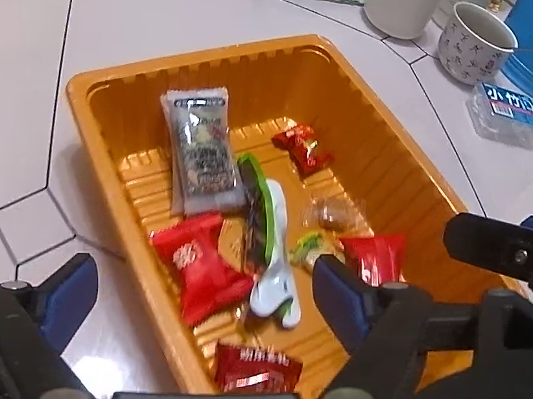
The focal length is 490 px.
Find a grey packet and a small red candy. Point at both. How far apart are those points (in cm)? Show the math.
Grey packet: pixel (201, 148), depth: about 32.2 cm
Small red candy: pixel (305, 146), depth: about 36.6 cm
Difference in the image plane: about 7.9 cm
Depth difference = 36.6 - 32.2 = 4.4 cm
Distance = sqrt(difference in the image plane^2 + depth difference^2) = sqrt(7.9^2 + 4.4^2) = 9.0 cm
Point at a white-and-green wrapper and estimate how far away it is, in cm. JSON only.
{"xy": [274, 273], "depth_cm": 28.4}
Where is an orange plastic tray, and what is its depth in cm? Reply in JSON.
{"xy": [97, 136], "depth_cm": 27.7}
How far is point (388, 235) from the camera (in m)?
0.335
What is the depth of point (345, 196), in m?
0.363
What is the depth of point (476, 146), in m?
0.439
